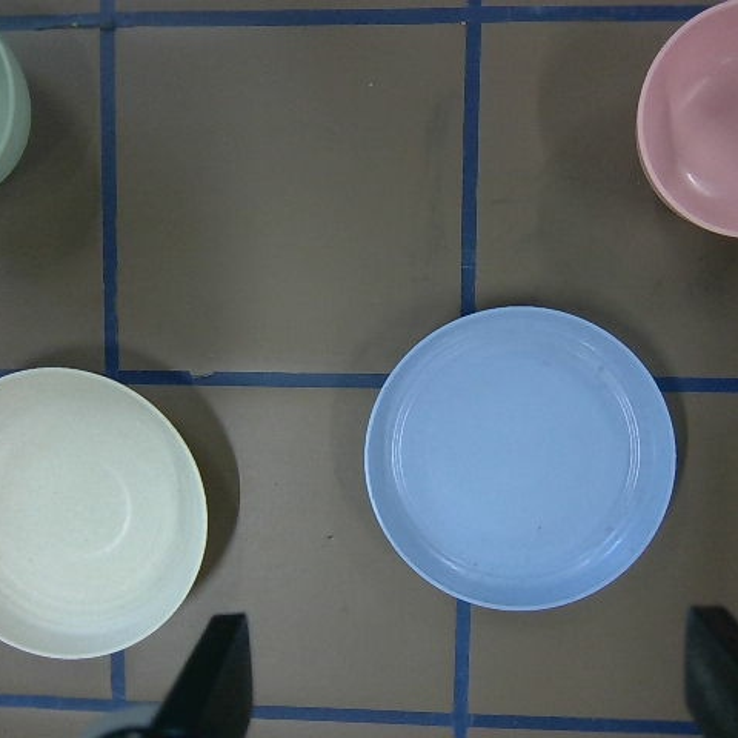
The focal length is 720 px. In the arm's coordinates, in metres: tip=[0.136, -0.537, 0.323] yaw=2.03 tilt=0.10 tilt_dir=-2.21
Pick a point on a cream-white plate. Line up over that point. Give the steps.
Cream-white plate: at (63, 500)
Spot straight below the gripper: (453, 445)
Error right in the picture ≈ -0.273 m
Error up in the picture ≈ -0.035 m
Picture right, in the arm's axes = (cos(yaw), sin(yaw)) = (cos(2.03), sin(2.03)) = (-0.443, 0.896)
Picture up, in the arm's axes = (-sin(yaw), cos(yaw)) = (-0.896, -0.443)
Move = error right × picture right + error up × picture up = -0.273 × (-0.443, 0.896) + (-0.035) × (-0.896, -0.443) = (0.152, -0.229) m
Target = tip + move = (0.136, -0.537) + (0.152, -0.229) = (0.288, -0.766) m
Length of the move = √(0.152² + (-0.229)²) = 0.275 m
Already lined up (within 0.02 m)? 0.275 ≥ 0.02, so no
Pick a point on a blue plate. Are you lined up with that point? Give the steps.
Blue plate: at (521, 454)
Spot straight below the gripper: (453, 445)
Error right in the picture ≈ 0.047 m
Error up in the picture ≈ -0.007 m
Picture right, in the arm's axes = (cos(yaw), sin(yaw)) = (cos(2.03), sin(2.03)) = (-0.443, 0.896)
Picture up, in the arm's axes = (-sin(yaw), cos(yaw)) = (-0.896, -0.443)
Move = error right × picture right + error up × picture up = 0.047 × (-0.443, 0.896) + (-0.007) × (-0.896, -0.443) = (-0.015, 0.045) m
Target = tip + move = (0.136, -0.537) + (-0.015, 0.045) = (0.121, -0.492) m
Length of the move = √((-0.015)² + 0.045²) = 0.047 m
Lined up (within 0.02 m)? 0.047 ≥ 0.02, so no
